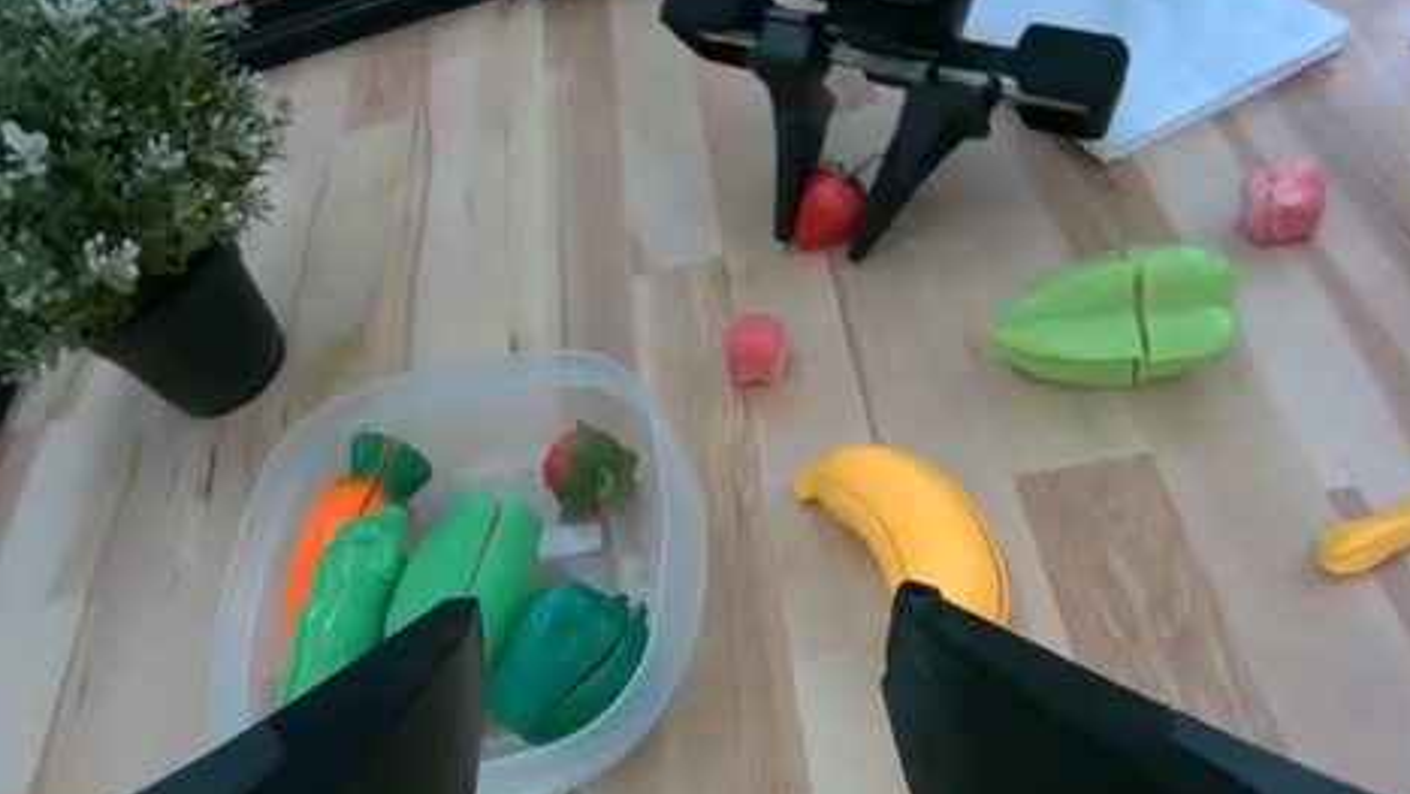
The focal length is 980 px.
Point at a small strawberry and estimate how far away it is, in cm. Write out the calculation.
Position in the image: (590, 469)
Endpoints: (568, 431), (614, 506)
Size in the image = sqrt((614 - 568)^2 + (506 - 431)^2) = 88 px
Real size ≈ 3.2 cm
Depth = focal length * real size / size in the image = 980 * 3.2 / 88 = 35.6 cm
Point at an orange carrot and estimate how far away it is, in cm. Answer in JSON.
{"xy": [327, 526], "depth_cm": 36.4}
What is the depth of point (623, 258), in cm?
47.0
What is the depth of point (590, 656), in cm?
30.3
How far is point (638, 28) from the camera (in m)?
0.582
